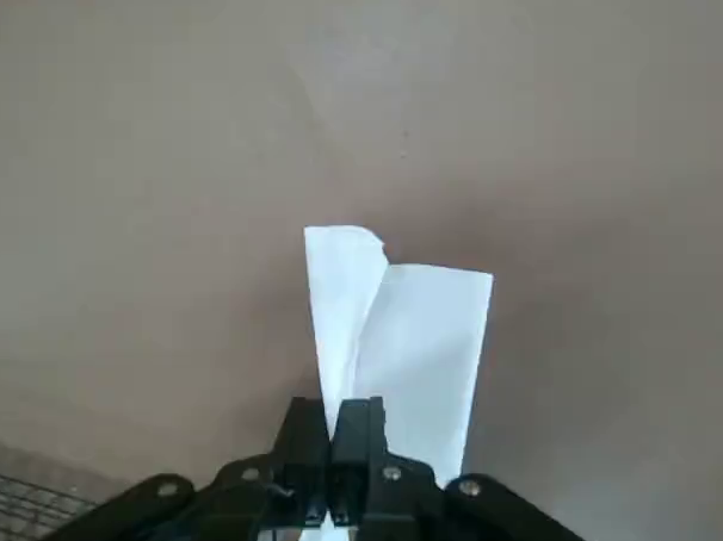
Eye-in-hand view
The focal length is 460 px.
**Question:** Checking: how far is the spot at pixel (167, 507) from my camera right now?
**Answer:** 3.5 inches

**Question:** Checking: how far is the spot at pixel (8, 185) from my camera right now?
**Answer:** 8.3 inches

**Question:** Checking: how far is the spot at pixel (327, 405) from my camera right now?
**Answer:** 5.5 inches

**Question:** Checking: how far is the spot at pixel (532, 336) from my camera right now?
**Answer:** 8.1 inches

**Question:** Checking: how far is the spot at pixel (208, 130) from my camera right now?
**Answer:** 7.8 inches

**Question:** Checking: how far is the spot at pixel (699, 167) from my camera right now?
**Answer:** 7.3 inches

